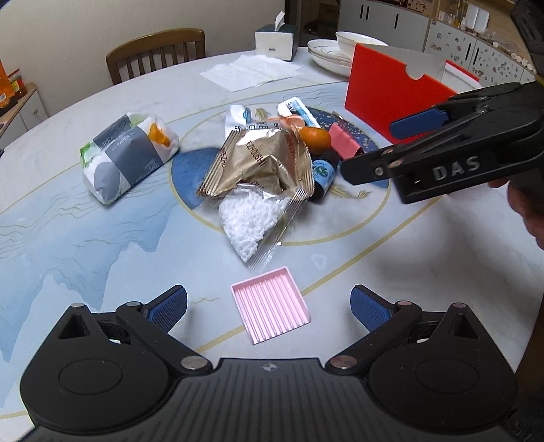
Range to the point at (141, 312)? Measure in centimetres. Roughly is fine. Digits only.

9

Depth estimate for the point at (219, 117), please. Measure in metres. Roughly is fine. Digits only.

0.32

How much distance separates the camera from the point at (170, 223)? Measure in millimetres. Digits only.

212

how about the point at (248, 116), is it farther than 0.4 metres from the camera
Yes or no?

No.

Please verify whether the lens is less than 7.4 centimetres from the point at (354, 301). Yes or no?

No.

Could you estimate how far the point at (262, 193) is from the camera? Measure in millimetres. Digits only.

194

